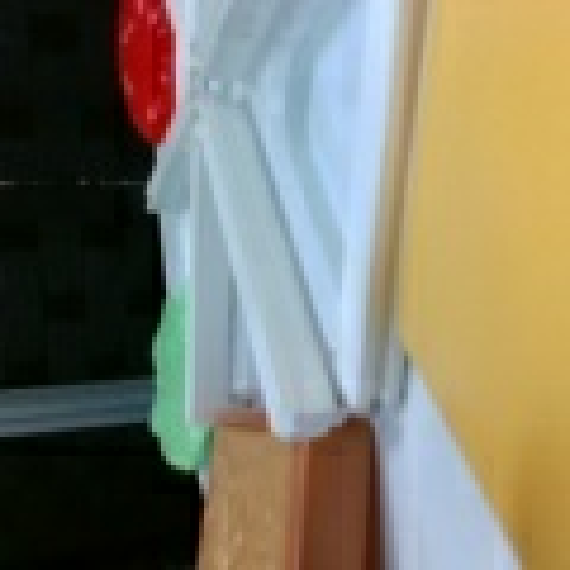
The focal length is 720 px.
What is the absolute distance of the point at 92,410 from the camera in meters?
0.538

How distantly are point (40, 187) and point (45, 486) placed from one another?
31.9 centimetres

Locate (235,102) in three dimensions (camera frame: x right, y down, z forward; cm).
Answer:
(-1.7, -4.6, 16.3)

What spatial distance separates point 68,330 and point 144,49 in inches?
18.86

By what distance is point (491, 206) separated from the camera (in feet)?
0.238

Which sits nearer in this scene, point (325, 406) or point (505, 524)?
point (505, 524)

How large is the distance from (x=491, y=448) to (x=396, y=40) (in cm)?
5.4

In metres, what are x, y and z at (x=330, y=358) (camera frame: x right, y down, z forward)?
(0.004, 0.009, 0.122)

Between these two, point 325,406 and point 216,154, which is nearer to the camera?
point 325,406

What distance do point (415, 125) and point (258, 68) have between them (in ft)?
0.215

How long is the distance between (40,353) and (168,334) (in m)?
0.475

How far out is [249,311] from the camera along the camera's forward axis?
128 millimetres

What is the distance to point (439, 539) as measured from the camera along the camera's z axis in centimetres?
10.5

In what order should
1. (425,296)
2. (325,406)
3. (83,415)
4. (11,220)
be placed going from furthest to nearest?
1. (11,220)
2. (83,415)
3. (325,406)
4. (425,296)

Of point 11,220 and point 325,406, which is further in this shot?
point 11,220

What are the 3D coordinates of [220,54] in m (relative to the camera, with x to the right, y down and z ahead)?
(-0.018, -0.052, 0.149)

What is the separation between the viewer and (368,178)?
0.102 meters

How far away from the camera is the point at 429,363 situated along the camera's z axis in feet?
0.301

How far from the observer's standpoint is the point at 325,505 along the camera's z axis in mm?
122

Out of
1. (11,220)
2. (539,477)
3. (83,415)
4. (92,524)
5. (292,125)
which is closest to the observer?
(539,477)

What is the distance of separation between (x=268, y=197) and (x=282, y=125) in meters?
0.017

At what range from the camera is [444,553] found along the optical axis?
0.103 m

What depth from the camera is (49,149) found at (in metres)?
0.626
